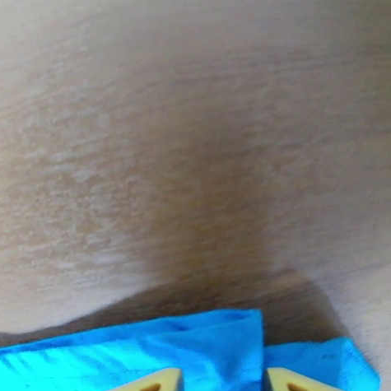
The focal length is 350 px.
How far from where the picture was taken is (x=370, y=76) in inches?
4.57

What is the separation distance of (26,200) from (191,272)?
0.07m

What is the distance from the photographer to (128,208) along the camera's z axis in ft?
0.40

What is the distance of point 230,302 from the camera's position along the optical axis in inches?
4.89

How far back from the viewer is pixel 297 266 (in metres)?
0.12

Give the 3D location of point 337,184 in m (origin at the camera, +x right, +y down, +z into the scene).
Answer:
(0.052, -0.004, 0.120)

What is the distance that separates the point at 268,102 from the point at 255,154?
1.9 centimetres

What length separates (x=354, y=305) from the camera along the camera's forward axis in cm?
12.3

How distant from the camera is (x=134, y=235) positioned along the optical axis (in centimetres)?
12.4

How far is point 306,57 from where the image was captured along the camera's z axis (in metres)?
0.12

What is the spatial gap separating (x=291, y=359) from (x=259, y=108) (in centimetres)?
9.1

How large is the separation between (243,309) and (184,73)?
0.09 m

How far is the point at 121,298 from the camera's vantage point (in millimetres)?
126

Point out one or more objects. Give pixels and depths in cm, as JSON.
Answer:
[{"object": "blue shirt", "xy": [160, 356], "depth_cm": 11.4}]

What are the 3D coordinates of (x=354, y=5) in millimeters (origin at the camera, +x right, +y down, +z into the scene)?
(63, -79, 114)
